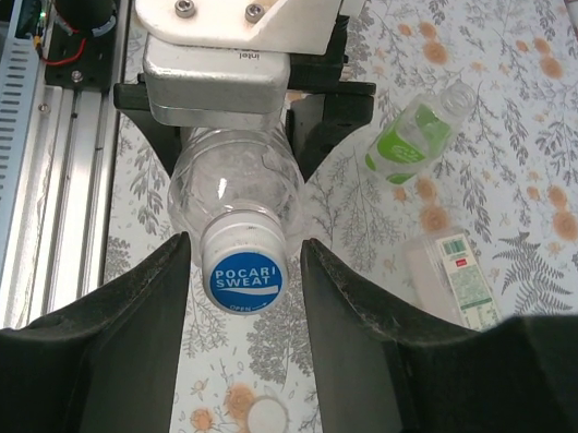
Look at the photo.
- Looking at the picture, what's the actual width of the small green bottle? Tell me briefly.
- About 5.5cm across.
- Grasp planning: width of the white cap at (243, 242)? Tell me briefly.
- 2.8cm or so.
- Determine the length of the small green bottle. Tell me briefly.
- Maybe 13.5cm.
